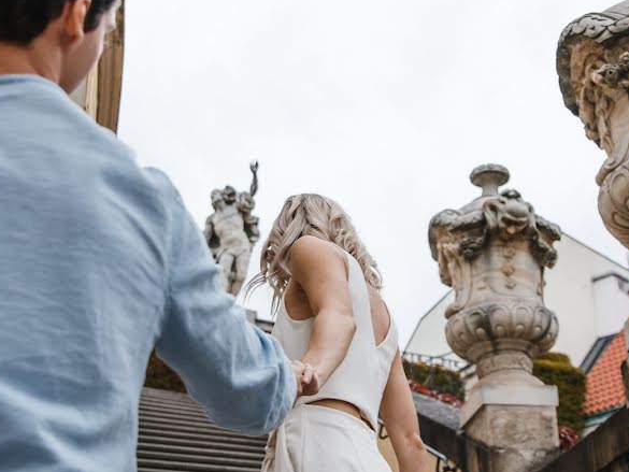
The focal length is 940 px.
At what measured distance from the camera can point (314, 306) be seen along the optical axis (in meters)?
2.40

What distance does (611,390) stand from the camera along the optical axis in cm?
2478

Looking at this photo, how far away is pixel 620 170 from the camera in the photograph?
13.0ft

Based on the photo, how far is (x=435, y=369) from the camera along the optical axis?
23310 millimetres

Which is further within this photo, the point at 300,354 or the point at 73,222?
the point at 300,354

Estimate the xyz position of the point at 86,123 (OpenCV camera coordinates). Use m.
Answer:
(-0.28, -0.14, 1.14)

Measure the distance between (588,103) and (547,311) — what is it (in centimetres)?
199

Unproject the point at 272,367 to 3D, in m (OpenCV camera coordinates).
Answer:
(-0.06, 0.18, 1.29)

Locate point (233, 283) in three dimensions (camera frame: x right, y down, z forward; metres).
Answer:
(-1.58, 0.93, 18.50)

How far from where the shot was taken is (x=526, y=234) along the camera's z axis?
6.27m

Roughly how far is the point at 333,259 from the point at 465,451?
12.5 feet

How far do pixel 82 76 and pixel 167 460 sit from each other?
6913mm

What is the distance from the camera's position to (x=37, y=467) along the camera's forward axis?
0.96 meters

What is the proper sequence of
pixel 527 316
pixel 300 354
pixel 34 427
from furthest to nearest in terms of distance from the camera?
pixel 527 316, pixel 300 354, pixel 34 427

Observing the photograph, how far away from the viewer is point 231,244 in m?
18.7

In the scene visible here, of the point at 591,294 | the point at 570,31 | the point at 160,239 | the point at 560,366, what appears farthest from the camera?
the point at 591,294

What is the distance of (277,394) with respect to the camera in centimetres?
130

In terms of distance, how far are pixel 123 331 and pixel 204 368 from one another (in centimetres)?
17

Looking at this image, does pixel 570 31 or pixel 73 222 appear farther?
pixel 570 31

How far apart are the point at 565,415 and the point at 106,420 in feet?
76.4

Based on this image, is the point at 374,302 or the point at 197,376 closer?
the point at 197,376

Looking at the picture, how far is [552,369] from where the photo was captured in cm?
2347

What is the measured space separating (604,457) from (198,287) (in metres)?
3.54
